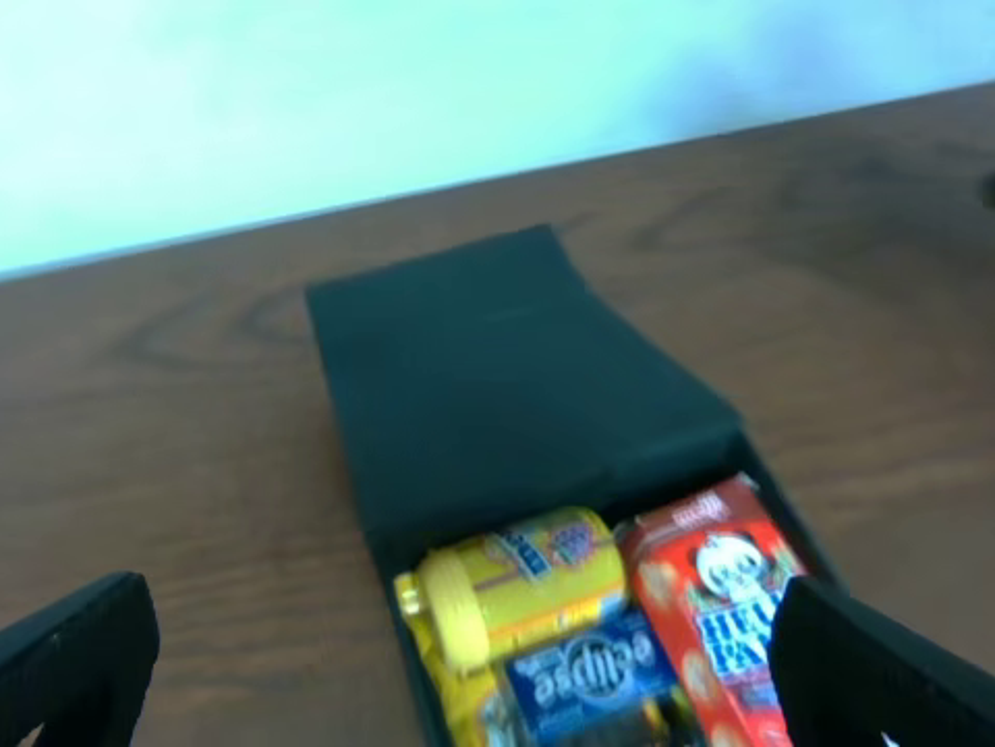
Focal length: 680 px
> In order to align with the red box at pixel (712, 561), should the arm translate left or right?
Right.
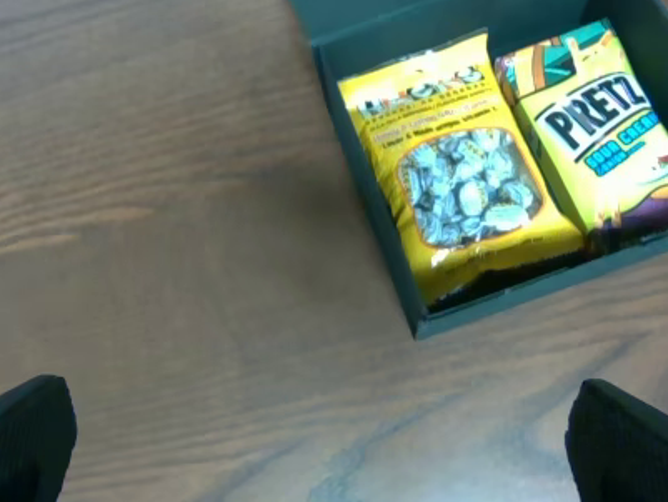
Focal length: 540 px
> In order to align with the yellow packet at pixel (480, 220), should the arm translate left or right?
Right.
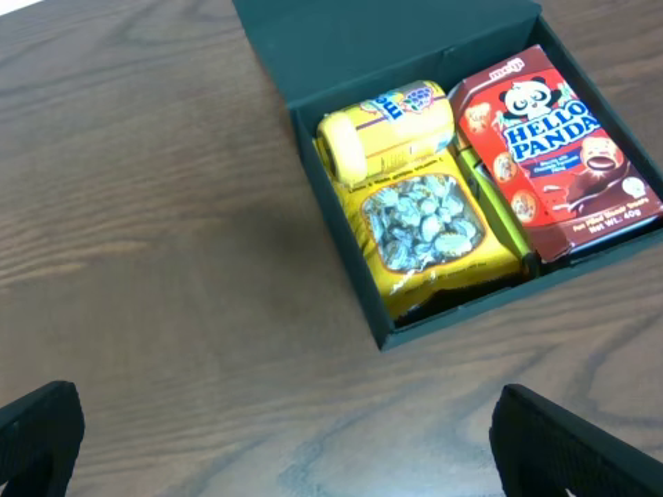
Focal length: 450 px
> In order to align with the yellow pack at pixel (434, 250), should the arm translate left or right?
Right.
